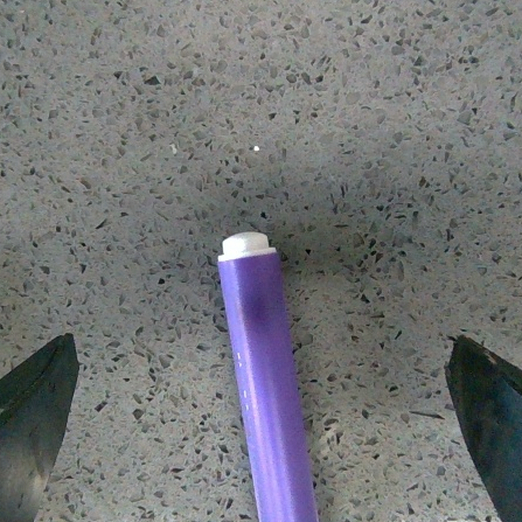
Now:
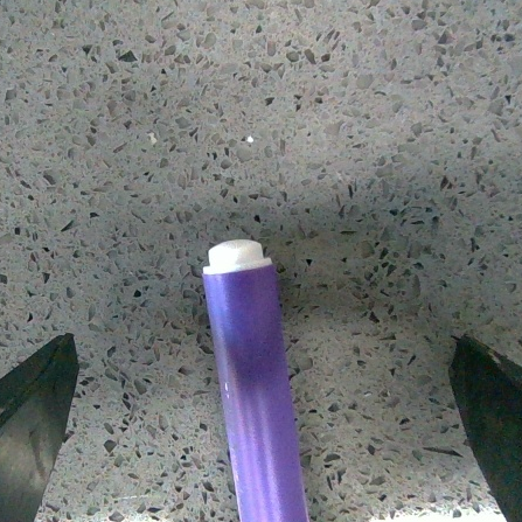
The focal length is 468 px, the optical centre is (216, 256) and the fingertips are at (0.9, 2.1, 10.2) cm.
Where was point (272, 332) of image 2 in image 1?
[277, 311]
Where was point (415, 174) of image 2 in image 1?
[397, 175]
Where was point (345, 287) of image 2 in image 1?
[339, 273]
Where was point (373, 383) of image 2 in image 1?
[365, 356]
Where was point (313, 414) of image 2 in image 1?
[314, 384]
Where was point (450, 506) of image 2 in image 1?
[434, 463]
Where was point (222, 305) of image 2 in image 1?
[234, 290]
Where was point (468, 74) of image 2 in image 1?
[440, 90]
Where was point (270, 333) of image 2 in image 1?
[275, 312]
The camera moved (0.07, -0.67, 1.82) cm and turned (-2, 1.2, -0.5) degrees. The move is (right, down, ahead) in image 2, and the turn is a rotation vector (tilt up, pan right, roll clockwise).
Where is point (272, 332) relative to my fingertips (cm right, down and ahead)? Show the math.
Same point in image 1: (277, 311)
Lens distortion: small
With the camera's turn undone = (277, 311) rotated by (2, -1.2, 0.5) degrees = (266, 295)
Disparity in y = 295 − 332 = -37 px
Pixels from centre = 295 − 256 = 39 px
Depth = (focal length × move down − pixels from centre × move ahead) ÷ disparity = (468 × (-0.67) − 39 × 1.82) ÷ (-37) = (-313.56 − 70.98) ÷ (-37) = -384.54 ÷ (-37) = 10.4 cm
Right of the camera = (x − centre x) × depth ÷ focal length = (272 − 216) × 10.4 ÷ 468 = 1.2 cm
Down from the camera = (y − centre y) × depth ÷ focal length = (332 − 256) × 10.4 ÷ 468 = 1.7 cm
Offset = (right, down, depth) − fingertips = (1.2, 1.7, 10.4) − (0.9, 2.1, 10.2) = (0.3, -0.4, 0.2) cm
If I closed now, would that point be between the fingertips? yes
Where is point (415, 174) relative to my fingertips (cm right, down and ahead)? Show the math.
Same point in image 1: (397, 175)
Lens distortion: small
With the camera's turn undone = (397, 175) rotated by (2, -1.2, 0.5) degrees = (388, 160)
Disparity in x = 388 − 415 = -27 px
Pixels from centre = 388 − 216 = 172 px
Depth = (focal length × move right − pixels from centre × move ahead) ÷ disparity = (468 × 0.07 − 172 × 1.82) ÷ (-27) = (32.76 − 313.04) ÷ (-27) = -280.28 ÷ (-27) = 10.4 cm
Right of the camera = (x − centre x) × depth ÷ focal length = (415 − 216) × 10.4 ÷ 468 = 4.4 cm
Down from the camera = (y − centre y) × depth ÷ focal length = (174 − 256) × 10.4 ÷ 468 = -1.8 cm
Offset = (right, down, depth) − fingertips = (4.4, -1.8, 10.4) − (0.9, 2.1, 10.2) = (3.5, -3.9, 0.2) cm
If I closed now, would that point be between the fingertips? no
